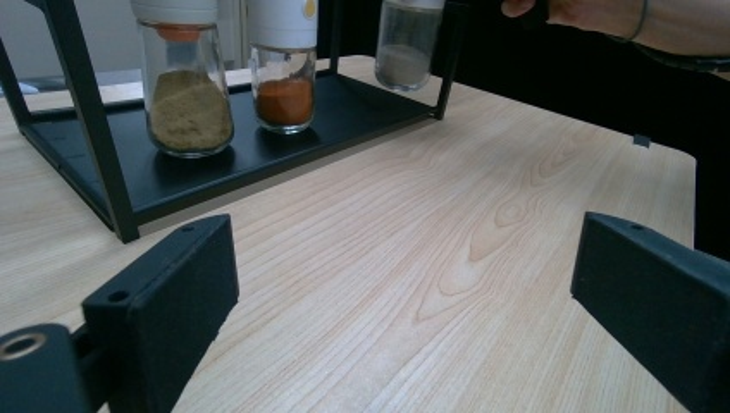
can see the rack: Yes.
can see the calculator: No.
